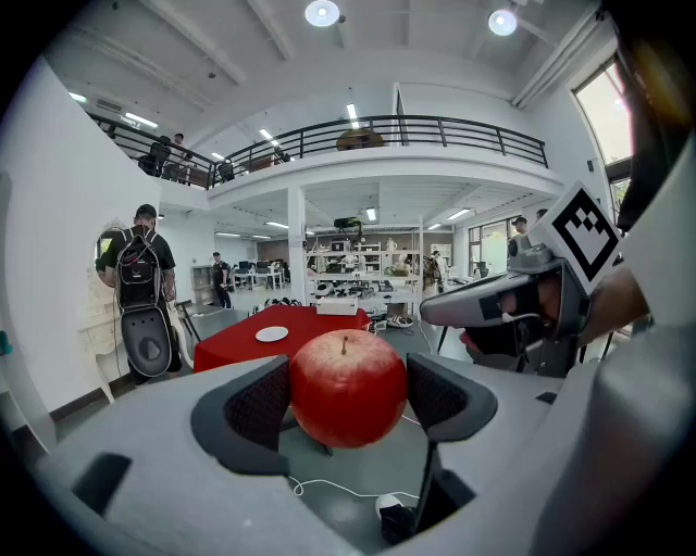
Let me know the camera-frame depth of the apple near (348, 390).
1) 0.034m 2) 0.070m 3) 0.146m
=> 2) 0.070m
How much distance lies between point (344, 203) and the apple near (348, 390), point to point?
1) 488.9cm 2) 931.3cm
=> 1) 488.9cm
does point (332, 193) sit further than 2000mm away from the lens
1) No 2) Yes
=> 2) Yes
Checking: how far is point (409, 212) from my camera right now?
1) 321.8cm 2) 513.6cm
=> 2) 513.6cm
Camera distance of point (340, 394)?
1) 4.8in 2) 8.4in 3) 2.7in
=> 3) 2.7in
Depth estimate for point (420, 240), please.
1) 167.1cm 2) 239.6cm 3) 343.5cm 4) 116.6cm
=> 2) 239.6cm
